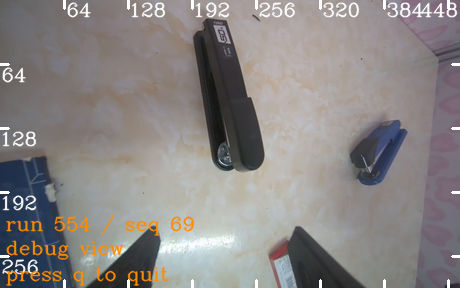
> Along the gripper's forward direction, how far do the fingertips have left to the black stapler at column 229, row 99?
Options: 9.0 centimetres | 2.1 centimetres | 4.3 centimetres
9.0 centimetres
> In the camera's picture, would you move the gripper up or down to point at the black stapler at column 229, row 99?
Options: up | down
up
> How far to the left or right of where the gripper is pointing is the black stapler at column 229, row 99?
right 0.6 centimetres
